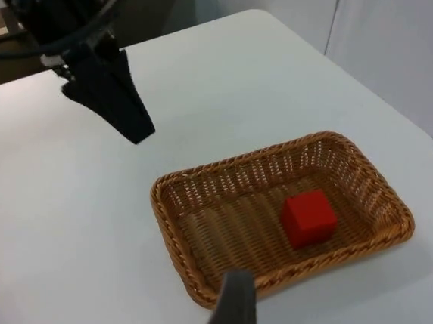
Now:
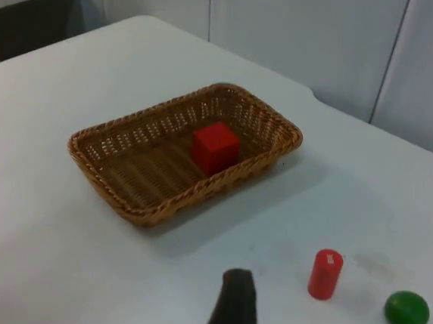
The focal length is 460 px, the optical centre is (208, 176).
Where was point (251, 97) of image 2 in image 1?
[361, 158]
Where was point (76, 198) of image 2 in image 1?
[151, 244]
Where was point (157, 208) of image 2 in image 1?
hidden
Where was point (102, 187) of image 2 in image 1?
[177, 255]
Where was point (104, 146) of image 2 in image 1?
[188, 191]
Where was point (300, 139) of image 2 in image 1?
[412, 230]
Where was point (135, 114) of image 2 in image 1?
[227, 161]
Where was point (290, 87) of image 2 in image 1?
[409, 134]
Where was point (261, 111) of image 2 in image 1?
[370, 179]
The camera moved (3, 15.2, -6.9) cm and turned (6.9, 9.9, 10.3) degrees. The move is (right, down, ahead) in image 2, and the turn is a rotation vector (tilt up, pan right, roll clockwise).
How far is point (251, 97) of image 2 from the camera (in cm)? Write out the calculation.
Match in image 1: (361, 158)
Lens distortion: small
Corrected for the turn = (361, 158) rotated by (-6.9, -9.9, -10.3) degrees = (276, 194)
Disparity in y = 194 − 97 = 97 px
Pixels from centre = 194 − 176 = 18 px
Depth = (focal length × move down − pixels from centre × move ahead) / disparity = (460 × 15.2 − 18 × (-6.9)) / 97 = (6992 − (-124.2)) / 97 = 7116.2 / 97 = 73.4 cm
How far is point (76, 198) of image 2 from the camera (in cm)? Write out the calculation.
Match in image 1: (151, 244)
Lens distortion: small
Corrected for the turn = (151, 244) rotated by (-6.9, -9.9, -10.3) degrees = (85, 322)
Disparity in y = 322 − 198 = 124 px
Pixels from centre = 322 − 176 = 146 px
Depth = (focal length × move down − pixels from centre × move ahead) / disparity = (460 × 15.2 − 146 × (-6.9)) / 124 = (6992 − (-1007.4)) / 124 = 7999.4 / 124 = 64.5 cm
